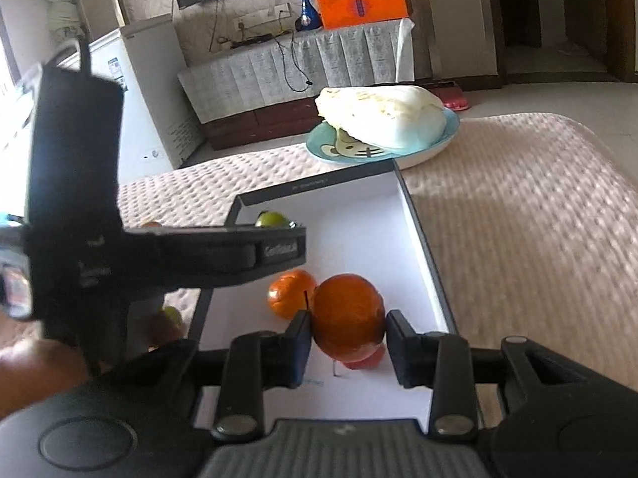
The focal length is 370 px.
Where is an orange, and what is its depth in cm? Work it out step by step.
Location: (347, 309)
Edges: (344, 274), (352, 362)
Span in pixels = √((352 − 344)² + (362 − 274)²) = 88 px
Real span ≈ 3.5 cm
Depth = focal length × real span ÷ span in pixels = 370 × 3.5 ÷ 88 = 14.7 cm
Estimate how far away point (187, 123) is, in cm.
195.4
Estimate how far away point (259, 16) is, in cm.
187.1
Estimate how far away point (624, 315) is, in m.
0.205
